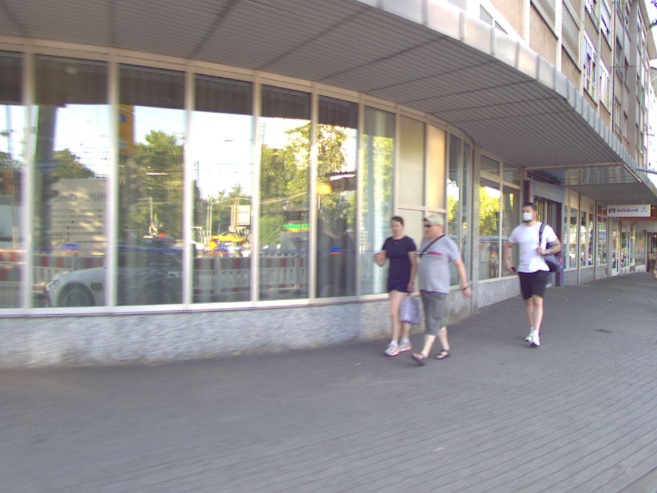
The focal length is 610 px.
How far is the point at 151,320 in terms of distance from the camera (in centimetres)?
635

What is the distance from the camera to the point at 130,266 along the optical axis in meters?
6.56

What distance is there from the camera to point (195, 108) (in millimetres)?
6875

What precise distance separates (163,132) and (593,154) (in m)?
9.35

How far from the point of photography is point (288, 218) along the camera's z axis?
24.1 feet

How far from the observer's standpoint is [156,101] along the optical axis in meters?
6.69

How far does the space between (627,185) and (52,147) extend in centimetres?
1778

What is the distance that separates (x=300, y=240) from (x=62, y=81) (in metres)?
3.02

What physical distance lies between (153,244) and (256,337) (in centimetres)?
147

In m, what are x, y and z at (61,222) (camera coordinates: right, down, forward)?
(-2.69, -0.23, 6.42)

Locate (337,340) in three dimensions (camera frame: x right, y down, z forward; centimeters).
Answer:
(12, 110, 741)

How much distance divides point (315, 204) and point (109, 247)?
2286 millimetres

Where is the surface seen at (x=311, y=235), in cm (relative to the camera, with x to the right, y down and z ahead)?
(-18, -12, 719)

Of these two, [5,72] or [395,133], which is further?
[395,133]

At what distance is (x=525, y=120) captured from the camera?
9.17 meters

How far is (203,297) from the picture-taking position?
678 cm

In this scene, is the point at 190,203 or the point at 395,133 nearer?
the point at 190,203

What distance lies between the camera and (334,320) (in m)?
7.39

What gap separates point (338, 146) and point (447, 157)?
2.09m

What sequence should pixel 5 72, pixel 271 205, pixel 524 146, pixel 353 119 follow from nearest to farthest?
pixel 5 72 → pixel 271 205 → pixel 353 119 → pixel 524 146

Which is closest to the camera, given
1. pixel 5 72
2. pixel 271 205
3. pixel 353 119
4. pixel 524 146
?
pixel 5 72

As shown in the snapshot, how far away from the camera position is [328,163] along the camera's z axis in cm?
772

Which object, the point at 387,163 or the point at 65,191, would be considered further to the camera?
the point at 387,163
